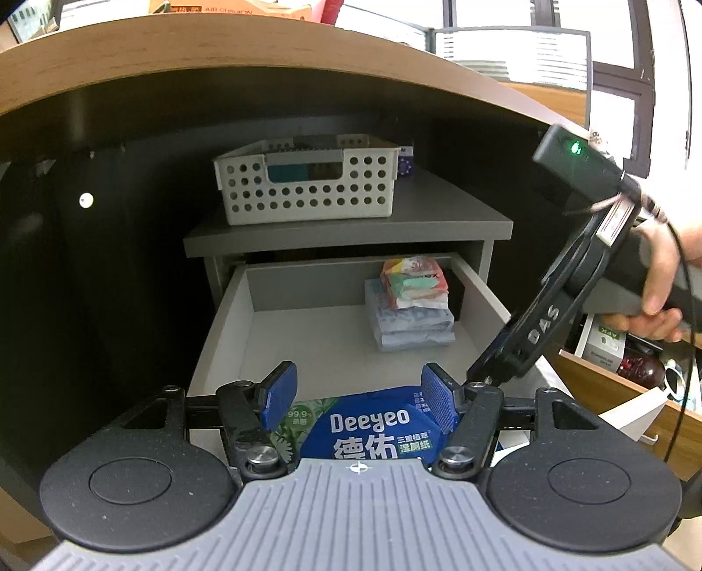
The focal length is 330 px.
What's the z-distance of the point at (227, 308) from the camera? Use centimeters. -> It's 35.7cm away.
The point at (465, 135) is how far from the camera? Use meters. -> The point at (465, 135) sits about 1.025m away.
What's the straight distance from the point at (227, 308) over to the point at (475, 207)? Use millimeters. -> Around 353mm.
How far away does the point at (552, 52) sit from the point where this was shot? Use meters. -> About 0.688m.
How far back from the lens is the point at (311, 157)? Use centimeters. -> Depth: 31.8cm.
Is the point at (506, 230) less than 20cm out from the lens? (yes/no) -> No
